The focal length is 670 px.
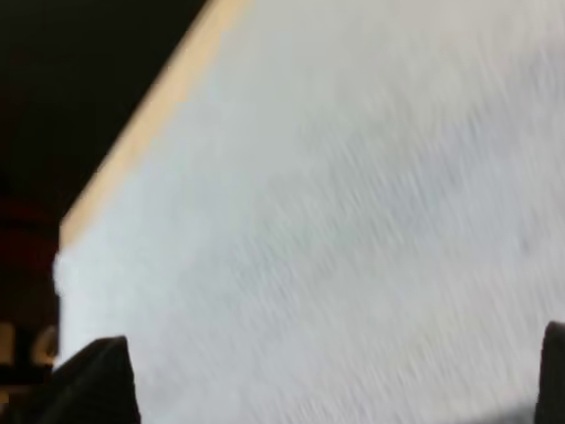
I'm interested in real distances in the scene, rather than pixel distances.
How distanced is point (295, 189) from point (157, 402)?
0.661ft

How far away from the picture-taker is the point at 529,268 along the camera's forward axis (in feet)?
0.741

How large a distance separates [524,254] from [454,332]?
41 millimetres

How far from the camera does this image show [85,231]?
66.7 cm

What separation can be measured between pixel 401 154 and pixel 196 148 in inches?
8.51

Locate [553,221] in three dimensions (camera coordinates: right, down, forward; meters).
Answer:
(0.089, 0.003, 0.221)

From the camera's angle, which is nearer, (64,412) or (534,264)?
(64,412)

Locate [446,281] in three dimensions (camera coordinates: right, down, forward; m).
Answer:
(0.063, 0.027, 0.257)

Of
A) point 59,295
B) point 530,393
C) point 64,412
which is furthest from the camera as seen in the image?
point 59,295

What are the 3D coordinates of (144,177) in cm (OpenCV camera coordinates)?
(-11.2, -2.8, 55.4)

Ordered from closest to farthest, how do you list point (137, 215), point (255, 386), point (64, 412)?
point (64, 412) < point (255, 386) < point (137, 215)

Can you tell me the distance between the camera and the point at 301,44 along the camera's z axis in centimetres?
37.4

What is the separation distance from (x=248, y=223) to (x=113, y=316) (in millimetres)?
223

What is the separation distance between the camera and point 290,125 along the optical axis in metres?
0.373

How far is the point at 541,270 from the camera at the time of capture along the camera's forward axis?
222mm

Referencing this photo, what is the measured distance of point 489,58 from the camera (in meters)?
0.256

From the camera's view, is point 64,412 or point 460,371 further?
point 460,371

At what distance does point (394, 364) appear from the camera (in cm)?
27.5

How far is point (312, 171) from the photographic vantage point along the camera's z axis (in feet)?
1.144

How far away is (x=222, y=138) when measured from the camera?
443 mm

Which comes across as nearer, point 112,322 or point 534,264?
point 534,264

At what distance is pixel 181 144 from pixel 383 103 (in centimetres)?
22.5

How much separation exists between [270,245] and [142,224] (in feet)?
0.658
